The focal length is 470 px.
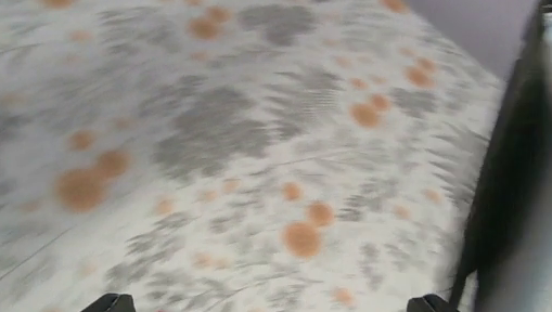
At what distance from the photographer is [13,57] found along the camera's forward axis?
483 mm

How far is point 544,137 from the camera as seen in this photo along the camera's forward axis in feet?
0.59

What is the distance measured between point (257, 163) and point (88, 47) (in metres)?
0.23

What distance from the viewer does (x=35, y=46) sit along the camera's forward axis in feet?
1.65

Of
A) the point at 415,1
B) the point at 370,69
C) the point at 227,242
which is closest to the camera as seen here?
the point at 227,242

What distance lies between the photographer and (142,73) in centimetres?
53.1

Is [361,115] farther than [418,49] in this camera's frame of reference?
No

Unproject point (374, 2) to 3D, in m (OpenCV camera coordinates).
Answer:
(0.165, -0.258, 0.789)

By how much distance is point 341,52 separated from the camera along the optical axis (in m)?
0.68

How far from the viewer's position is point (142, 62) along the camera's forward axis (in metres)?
0.54

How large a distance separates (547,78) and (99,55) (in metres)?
0.47

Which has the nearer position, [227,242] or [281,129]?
[227,242]

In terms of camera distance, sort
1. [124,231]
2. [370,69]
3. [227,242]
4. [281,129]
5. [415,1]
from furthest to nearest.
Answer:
[415,1], [370,69], [281,129], [227,242], [124,231]

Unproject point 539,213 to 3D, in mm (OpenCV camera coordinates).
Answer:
(108, 24, 195)

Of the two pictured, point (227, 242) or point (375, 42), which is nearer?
point (227, 242)

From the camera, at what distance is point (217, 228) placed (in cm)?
45.5

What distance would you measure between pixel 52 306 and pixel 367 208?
0.33 m

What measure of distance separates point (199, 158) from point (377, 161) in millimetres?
224

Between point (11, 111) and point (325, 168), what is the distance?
335 millimetres

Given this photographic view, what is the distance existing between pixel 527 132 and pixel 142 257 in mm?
332

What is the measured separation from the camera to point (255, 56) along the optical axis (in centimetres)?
61.2

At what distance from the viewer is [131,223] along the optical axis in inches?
16.81

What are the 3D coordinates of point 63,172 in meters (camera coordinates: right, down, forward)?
(-0.199, 0.016, 0.432)
